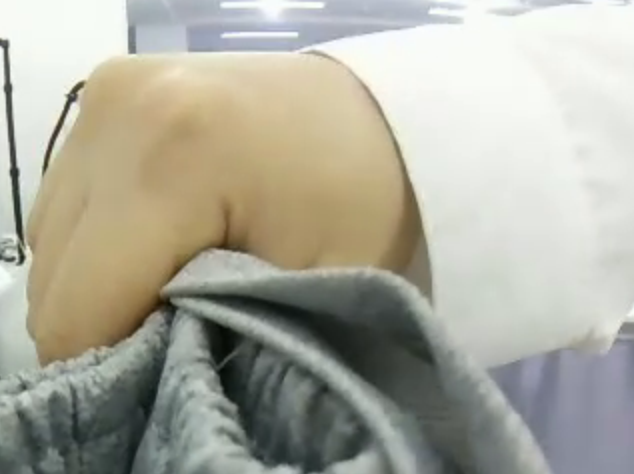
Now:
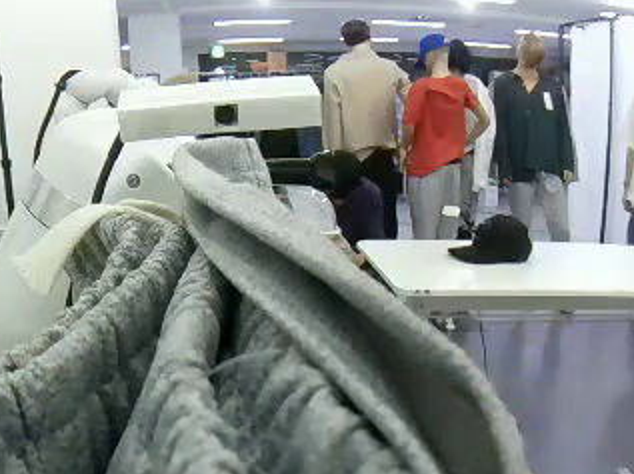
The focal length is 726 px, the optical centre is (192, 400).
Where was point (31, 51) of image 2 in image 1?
[42, 59]
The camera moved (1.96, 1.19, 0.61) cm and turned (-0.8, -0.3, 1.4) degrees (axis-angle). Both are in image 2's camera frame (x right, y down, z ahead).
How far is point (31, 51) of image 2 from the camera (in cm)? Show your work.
Same point in image 1: (42, 59)
Lens distortion: too large to triangulate
Depth ~ 334.2 cm
